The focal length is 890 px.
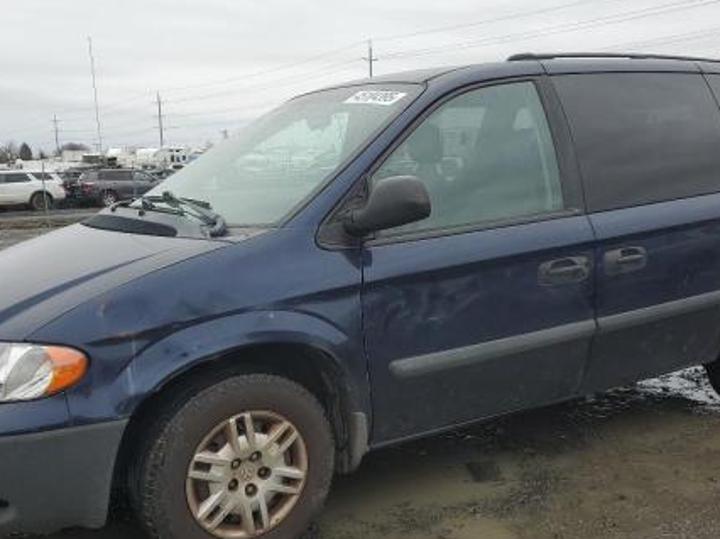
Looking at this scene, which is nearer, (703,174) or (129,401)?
(129,401)

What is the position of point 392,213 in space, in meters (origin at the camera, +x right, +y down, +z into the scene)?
(0.12, -0.20, 3.24)

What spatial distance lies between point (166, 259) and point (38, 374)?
595mm

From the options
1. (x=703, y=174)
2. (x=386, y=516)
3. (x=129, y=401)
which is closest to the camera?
(x=129, y=401)

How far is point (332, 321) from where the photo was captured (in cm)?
327

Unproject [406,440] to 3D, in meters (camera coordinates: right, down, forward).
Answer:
(0.19, 0.70, 3.57)

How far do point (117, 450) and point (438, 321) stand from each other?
4.28 feet

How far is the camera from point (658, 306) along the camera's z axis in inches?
163

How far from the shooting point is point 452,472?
4068 mm

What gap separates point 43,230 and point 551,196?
1920 centimetres

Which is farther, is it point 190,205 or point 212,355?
point 190,205

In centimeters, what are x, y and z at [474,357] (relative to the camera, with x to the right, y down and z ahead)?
(47, 36, 359)

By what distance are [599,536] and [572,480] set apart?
572mm

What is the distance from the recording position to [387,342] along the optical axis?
3400mm

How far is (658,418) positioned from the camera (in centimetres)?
478

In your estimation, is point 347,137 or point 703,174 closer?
point 347,137

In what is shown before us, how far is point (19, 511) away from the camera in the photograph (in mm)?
2919

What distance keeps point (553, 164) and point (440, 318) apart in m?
0.94

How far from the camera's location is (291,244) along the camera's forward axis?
3.28m

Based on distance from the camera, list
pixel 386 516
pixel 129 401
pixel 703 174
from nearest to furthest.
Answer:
pixel 129 401 < pixel 386 516 < pixel 703 174

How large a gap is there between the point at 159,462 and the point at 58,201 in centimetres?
3212

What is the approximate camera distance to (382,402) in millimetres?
3438

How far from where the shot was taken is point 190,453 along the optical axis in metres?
3.00
